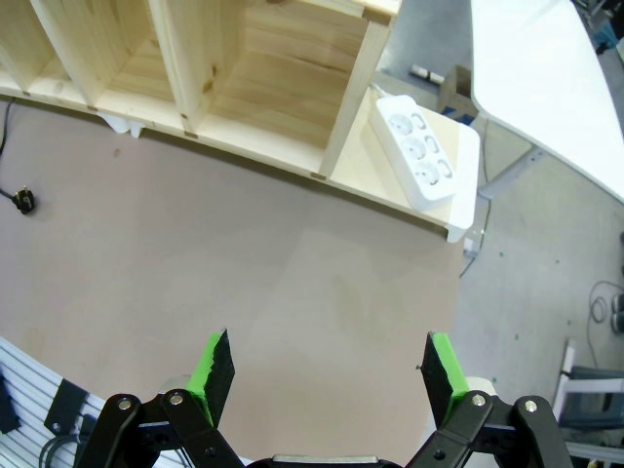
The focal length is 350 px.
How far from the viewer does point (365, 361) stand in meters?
0.474

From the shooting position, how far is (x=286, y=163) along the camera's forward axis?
46.7 cm

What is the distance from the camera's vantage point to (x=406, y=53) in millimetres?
1897

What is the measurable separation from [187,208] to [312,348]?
0.886 ft

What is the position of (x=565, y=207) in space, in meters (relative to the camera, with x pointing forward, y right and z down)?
(1.777, 1.554, -0.217)

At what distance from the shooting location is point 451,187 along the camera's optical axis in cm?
46.9

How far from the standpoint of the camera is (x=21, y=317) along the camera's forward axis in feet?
1.342

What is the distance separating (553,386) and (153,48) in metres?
2.097

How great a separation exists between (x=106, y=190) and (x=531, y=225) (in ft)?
6.354

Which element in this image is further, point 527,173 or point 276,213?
point 527,173

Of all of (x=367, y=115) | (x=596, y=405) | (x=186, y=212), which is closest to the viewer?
(x=186, y=212)

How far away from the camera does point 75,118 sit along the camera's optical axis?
514mm

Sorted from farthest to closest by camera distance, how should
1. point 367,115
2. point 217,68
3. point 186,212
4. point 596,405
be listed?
point 596,405, point 367,115, point 186,212, point 217,68

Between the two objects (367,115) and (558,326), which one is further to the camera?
(558,326)

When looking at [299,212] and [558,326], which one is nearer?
[299,212]

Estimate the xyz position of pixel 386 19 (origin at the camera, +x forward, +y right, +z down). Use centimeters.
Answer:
(21.8, 5.4, -16.2)

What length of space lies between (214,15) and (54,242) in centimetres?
40.9

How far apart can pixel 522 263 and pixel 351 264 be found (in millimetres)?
1500

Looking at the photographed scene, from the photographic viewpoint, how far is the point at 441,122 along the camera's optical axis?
1.807ft

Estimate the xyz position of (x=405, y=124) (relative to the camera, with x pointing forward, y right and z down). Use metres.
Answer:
(0.489, 0.136, -0.173)

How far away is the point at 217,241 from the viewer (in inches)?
19.40

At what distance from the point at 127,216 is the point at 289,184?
253mm

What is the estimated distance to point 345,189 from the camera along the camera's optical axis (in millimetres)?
502
